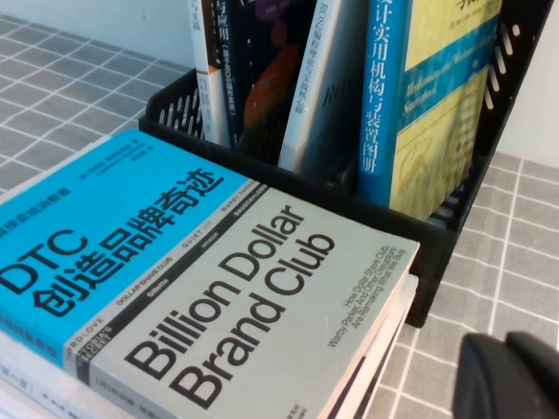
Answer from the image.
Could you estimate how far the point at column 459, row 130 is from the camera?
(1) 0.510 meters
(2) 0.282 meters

1

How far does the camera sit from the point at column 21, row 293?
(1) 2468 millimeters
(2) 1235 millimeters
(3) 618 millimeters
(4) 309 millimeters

4

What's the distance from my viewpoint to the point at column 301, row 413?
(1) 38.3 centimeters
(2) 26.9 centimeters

2

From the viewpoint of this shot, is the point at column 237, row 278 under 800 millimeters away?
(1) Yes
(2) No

1

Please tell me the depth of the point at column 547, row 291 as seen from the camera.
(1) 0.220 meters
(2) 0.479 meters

2

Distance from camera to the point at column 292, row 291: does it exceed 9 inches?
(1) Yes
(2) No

1

